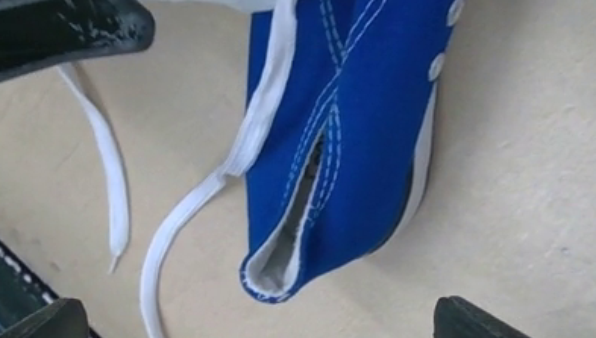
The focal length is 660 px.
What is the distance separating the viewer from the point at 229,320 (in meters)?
0.332

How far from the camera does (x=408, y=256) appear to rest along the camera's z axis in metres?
0.272

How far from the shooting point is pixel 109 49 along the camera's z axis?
0.206 m

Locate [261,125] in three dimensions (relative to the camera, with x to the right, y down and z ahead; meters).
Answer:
(-0.012, -0.014, 0.222)

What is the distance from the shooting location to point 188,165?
31.6cm

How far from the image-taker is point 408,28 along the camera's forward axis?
0.195 metres

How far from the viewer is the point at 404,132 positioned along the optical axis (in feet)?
0.691

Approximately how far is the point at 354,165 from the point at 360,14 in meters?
0.046

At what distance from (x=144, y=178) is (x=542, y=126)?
0.190 metres

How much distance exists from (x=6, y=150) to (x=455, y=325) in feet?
1.054

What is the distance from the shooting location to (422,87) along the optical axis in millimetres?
206

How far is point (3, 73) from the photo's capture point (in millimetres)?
188

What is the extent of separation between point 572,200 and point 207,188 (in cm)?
15.9

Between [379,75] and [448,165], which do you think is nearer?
[379,75]

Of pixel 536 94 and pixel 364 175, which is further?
pixel 536 94

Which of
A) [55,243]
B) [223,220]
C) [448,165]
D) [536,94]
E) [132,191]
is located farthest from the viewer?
[55,243]

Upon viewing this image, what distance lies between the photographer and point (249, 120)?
8.74 inches

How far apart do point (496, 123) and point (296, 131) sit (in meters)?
0.072

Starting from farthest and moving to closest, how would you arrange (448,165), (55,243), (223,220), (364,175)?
(55,243) → (223,220) → (448,165) → (364,175)

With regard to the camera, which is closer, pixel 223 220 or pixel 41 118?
pixel 223 220

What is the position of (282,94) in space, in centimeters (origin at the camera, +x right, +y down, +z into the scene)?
(-0.5, -2.3, 21.4)

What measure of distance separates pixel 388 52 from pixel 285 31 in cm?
3.1

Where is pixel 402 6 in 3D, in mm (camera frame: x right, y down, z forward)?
(29, -45, 193)
